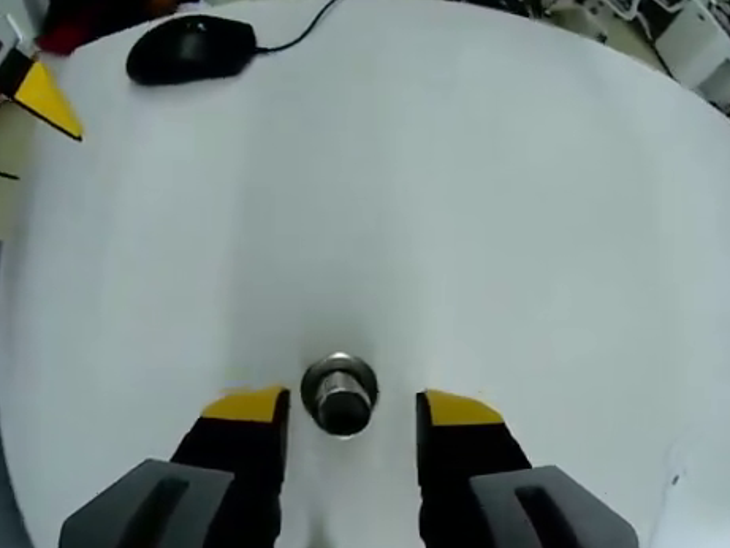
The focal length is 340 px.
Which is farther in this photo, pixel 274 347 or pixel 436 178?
pixel 436 178

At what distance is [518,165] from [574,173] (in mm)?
53

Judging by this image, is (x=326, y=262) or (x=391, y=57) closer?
(x=326, y=262)

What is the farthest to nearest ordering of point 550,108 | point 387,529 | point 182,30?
point 550,108 > point 182,30 > point 387,529

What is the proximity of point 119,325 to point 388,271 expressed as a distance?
0.535ft

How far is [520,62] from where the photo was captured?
0.231 metres

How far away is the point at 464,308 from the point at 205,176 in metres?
0.173

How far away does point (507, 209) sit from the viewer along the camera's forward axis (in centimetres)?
19.8

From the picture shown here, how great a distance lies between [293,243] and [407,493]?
0.511ft

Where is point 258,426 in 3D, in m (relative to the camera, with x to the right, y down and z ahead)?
(-0.028, 0.043, 0.083)

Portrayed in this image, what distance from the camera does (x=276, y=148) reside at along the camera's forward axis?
19.2cm

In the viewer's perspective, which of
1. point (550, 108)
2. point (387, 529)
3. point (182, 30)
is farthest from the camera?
point (550, 108)

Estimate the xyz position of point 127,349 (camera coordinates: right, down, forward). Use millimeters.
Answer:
(-137, 47, 158)

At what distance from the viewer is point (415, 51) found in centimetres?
22.0

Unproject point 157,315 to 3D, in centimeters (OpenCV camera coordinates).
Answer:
(-11.7, 2.6, 16.4)

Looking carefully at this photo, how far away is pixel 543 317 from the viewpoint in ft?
0.612

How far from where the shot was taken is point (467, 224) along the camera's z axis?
0.193 meters

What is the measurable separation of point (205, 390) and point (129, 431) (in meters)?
0.063

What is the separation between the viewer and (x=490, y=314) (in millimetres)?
183

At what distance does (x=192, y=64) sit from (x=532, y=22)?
335 mm

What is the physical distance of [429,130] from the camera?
0.671 feet

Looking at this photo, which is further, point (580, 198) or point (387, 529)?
point (580, 198)

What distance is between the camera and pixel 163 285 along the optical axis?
0.552ft
